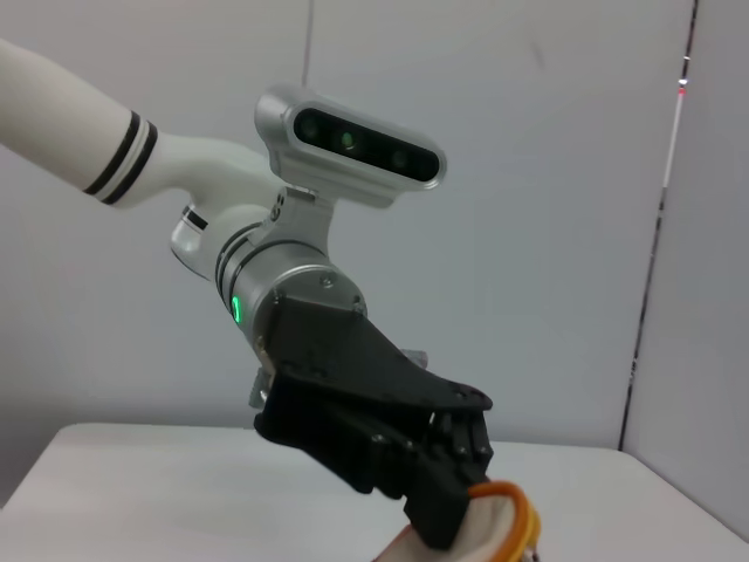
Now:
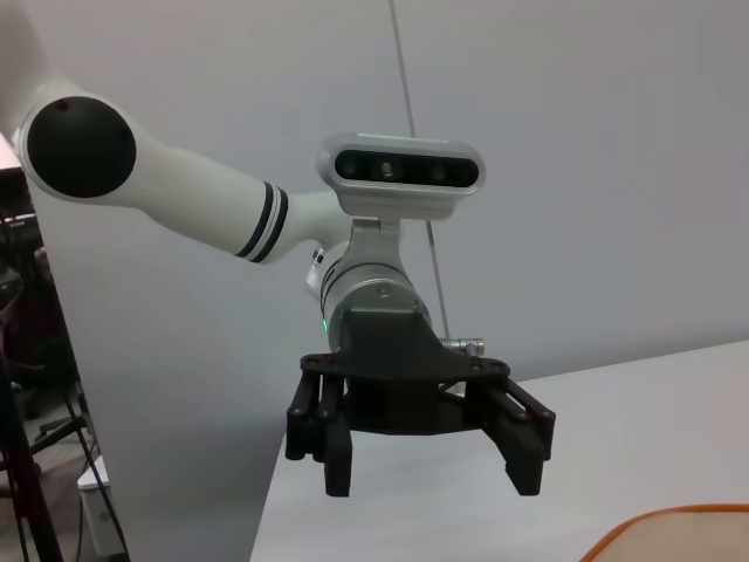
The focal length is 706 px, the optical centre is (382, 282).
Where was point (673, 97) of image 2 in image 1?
[544, 195]
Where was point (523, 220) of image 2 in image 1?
[377, 269]
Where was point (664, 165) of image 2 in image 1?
[519, 256]
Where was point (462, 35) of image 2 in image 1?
[367, 69]
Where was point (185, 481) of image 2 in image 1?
out of view
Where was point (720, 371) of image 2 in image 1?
[518, 466]
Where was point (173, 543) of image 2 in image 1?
out of view
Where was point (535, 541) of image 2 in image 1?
out of view
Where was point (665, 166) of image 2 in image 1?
[520, 257]
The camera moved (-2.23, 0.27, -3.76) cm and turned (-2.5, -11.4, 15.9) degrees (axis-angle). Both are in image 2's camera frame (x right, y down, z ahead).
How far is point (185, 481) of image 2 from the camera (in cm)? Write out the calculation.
In image 1: out of view, so can't triangulate
Depth ≈ 85.0 cm
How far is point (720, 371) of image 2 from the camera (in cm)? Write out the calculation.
In image 1: (518, 466)
Lens distortion: small
With the camera's turn undone = (518, 466) rotated by (2.5, 11.4, -15.9) degrees = (713, 378)
Parallax in x = 713 − 720 = -7 px, too small to triangulate
Depth ≈ 78.9 cm
